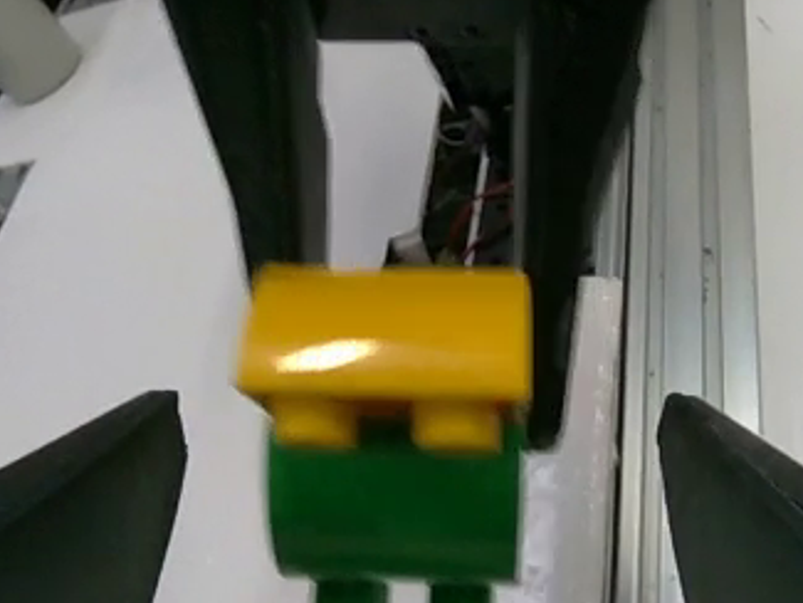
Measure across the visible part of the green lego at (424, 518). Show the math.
Physical size ≈ 3.1 cm
Edges: (271, 515), (520, 521)
Apparent size = √((520 - 271)² + (521 - 515)²) = 249 px
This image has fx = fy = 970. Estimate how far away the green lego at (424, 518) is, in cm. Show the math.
Depth = focal length × physical size / apparent size = 970 × 3.1 / 249 = 12.1 cm
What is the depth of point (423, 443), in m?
0.110
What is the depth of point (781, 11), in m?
0.592
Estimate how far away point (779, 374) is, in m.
0.451
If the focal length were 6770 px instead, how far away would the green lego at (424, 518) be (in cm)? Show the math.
Depth = focal length × physical size / apparent size = 6770 × 3.1 / 249 = 84.3 cm
